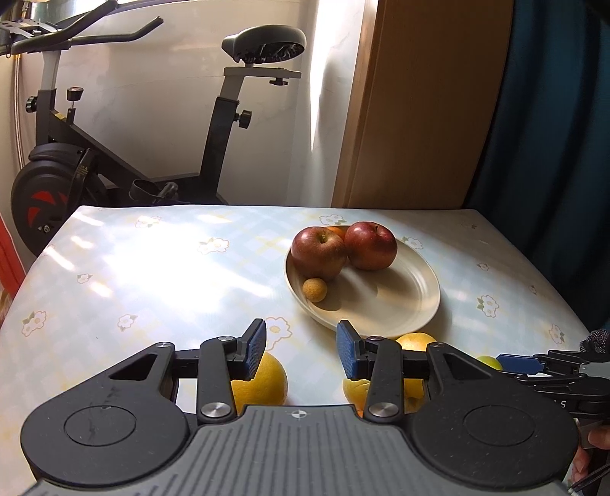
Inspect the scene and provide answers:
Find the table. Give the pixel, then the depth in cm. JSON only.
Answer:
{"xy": [153, 275], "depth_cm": 33.5}

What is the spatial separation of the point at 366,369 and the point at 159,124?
1.099 m

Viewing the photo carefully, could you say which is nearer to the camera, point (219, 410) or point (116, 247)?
point (219, 410)

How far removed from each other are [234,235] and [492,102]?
0.594 meters

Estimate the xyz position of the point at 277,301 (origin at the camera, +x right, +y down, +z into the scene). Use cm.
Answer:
(-2.6, 5.1, 32.7)

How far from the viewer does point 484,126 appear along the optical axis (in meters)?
0.482

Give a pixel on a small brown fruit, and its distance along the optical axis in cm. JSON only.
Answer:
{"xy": [315, 290], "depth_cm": 31.5}

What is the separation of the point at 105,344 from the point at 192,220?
0.825 feet

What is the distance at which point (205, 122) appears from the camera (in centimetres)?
93.1

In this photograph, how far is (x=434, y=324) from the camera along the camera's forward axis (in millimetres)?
320

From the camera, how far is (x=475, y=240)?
1.607 ft

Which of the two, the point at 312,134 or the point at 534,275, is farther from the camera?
the point at 312,134

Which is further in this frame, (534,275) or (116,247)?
(534,275)

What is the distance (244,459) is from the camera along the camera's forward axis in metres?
0.045

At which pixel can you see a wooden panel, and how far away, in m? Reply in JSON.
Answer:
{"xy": [419, 103], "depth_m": 0.437}

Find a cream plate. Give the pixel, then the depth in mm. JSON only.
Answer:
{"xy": [397, 305], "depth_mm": 333}

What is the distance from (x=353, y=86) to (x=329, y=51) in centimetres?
24.0

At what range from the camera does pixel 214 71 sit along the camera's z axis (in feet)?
2.678

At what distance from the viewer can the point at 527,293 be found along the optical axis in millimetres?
378

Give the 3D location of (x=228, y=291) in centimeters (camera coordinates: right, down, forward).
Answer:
(-8.6, 4.0, 33.1)

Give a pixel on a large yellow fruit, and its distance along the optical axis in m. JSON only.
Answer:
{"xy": [263, 380], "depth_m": 0.197}

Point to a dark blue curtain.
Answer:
(553, 115)

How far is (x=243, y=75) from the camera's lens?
623 millimetres
